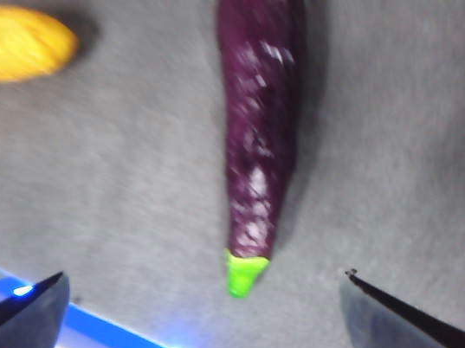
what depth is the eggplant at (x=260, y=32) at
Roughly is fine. 0.18 m
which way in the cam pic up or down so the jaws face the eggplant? Up
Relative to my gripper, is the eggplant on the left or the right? Right
